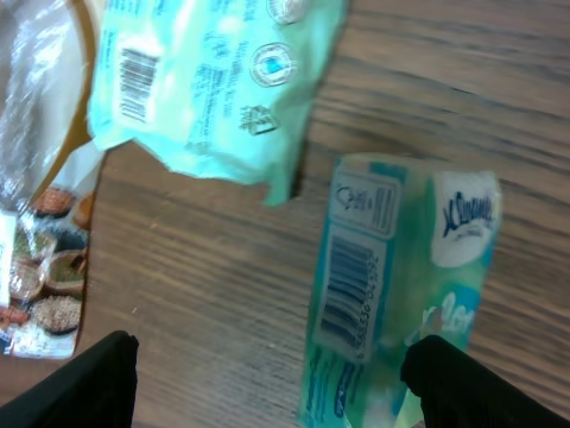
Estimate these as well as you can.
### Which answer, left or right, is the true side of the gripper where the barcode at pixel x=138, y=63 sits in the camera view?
Left.

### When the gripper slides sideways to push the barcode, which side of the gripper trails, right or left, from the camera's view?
Right.

